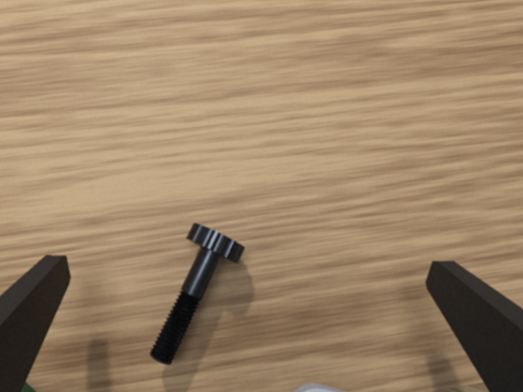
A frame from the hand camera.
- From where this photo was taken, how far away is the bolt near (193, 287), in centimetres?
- 10.9 centimetres
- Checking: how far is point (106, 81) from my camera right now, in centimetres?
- 13.0 centimetres
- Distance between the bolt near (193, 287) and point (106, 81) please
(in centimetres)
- 8.7 centimetres
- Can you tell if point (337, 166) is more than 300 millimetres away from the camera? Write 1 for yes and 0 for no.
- 0
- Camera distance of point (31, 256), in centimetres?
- 11.4 centimetres
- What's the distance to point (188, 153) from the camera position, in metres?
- 0.130 metres
